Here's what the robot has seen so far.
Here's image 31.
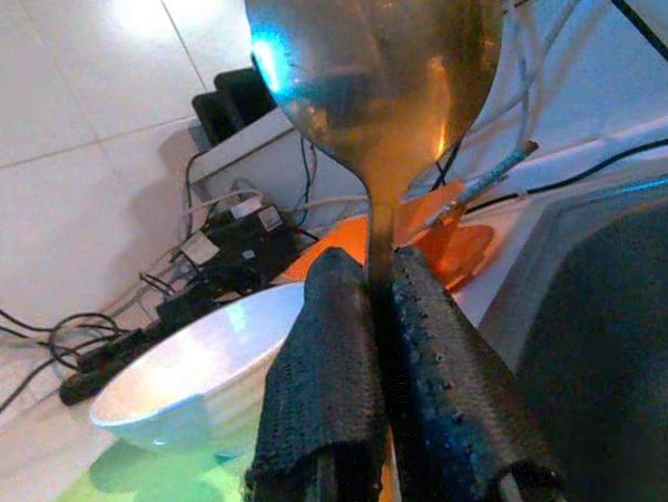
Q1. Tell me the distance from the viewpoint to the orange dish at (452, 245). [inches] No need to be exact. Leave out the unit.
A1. 17

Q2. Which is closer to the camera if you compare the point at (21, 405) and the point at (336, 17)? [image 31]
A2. point at (336, 17)

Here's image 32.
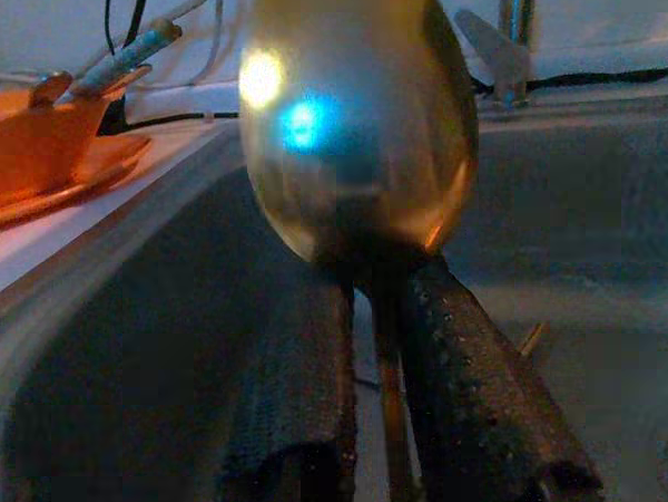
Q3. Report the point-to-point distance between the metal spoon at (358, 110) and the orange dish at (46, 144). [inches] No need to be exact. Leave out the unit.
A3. 12

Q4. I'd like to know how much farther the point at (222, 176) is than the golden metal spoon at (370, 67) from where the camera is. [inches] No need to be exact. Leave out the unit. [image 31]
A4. 31

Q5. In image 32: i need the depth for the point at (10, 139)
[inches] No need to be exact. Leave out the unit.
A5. 11

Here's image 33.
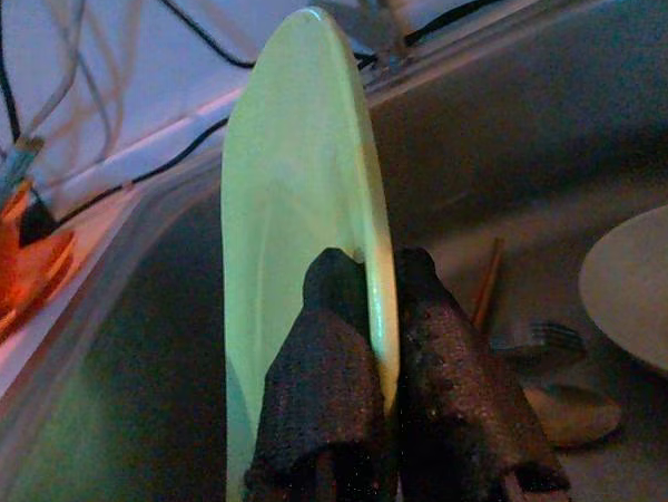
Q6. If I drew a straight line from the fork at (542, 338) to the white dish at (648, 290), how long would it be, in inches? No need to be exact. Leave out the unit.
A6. 3

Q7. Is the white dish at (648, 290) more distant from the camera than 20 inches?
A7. Nope.

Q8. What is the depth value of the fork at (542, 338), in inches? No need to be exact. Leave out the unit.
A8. 13

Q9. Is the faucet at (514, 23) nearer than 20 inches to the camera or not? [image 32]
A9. Yep.

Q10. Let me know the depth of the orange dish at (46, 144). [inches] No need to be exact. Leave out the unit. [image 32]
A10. 12

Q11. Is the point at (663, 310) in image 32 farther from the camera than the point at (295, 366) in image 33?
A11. Yep.

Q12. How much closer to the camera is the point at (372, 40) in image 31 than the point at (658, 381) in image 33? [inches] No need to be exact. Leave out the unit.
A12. 7

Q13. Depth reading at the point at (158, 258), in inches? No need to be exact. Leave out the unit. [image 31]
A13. 33

